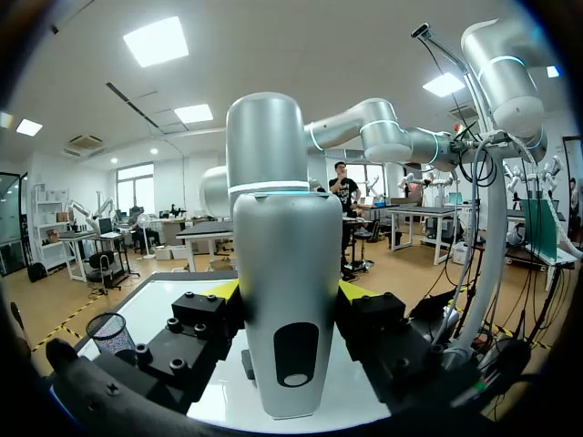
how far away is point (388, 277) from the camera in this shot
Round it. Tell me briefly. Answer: Maybe 2.1 metres.
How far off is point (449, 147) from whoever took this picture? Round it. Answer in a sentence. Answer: It's roughly 0.5 metres from the lens.
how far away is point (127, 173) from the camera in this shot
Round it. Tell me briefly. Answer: 4.3 metres or so.
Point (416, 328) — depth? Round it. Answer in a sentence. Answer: Point (416, 328) sits about 0.7 metres away.
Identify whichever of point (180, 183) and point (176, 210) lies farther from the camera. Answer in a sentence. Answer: It's point (180, 183).
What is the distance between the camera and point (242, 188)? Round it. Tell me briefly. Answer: Somewhere near 0.2 metres.
